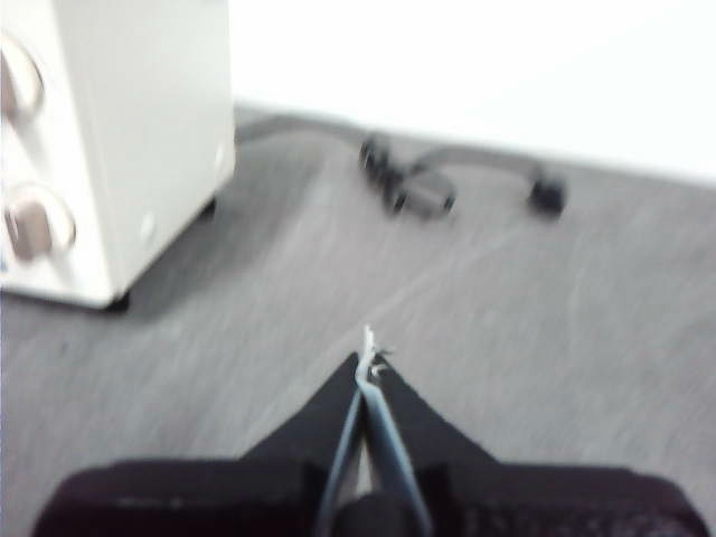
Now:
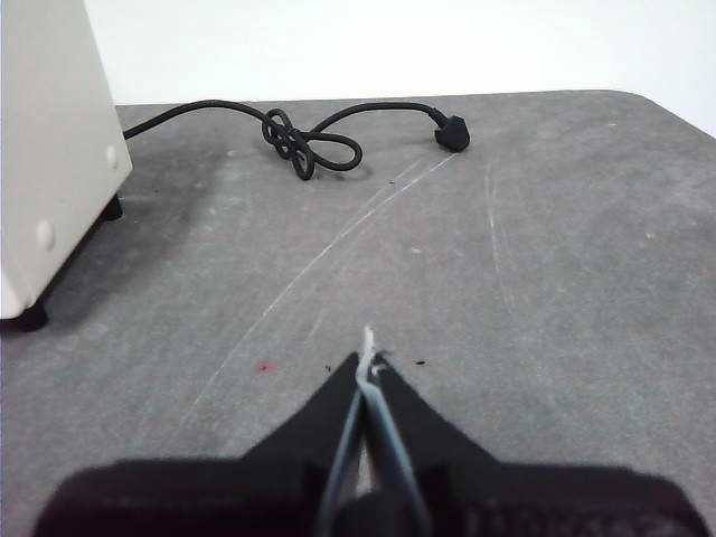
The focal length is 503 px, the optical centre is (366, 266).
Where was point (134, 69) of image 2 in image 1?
[252, 76]
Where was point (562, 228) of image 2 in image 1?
[651, 326]
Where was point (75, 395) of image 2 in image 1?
[141, 389]
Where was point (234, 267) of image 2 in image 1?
[309, 292]
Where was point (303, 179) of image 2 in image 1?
[391, 212]
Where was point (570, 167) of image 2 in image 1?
[667, 259]
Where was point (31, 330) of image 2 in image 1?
[112, 317]
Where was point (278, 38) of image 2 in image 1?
[392, 72]
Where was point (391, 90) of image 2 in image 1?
[491, 140]
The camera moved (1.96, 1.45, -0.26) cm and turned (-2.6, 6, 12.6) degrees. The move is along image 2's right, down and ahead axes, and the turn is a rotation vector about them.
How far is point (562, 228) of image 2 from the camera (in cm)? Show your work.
In image 1: (651, 326)
Lens distortion: small
With the camera's turn undone = (651, 326) rotated by (2.6, -6, -12.6) degrees = (588, 246)
Shift in x = 588 − 562 = 26 px
Pixels from centre = 588 − 366 = 222 px
Depth = (focal length × move right − pixels from centre × move ahead) ÷ shift = (503 × 1.96 − 222 × (-0.26)) ÷ 26 = (985.88 − (-57.72)) ÷ 26 = 1043.6 ÷ 26 = 40.1 cm
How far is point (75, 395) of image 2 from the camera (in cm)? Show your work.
In image 1: (141, 389)
Lens distortion: small
With the camera's turn undone = (141, 389) rotated by (2.6, -6, -12.6) degrees = (110, 424)
Shift in x = 110 − 75 = 35 px
Pixels from centre = 110 − 366 = -256 px
Depth = (focal length × move right − pixels from centre × move ahead) ÷ shift = (503 × 1.96 − (-256) × (-0.26)) ÷ 35 = (985.88 − 66.56) ÷ 35 = 919.32 ÷ 35 = 26.3 cm
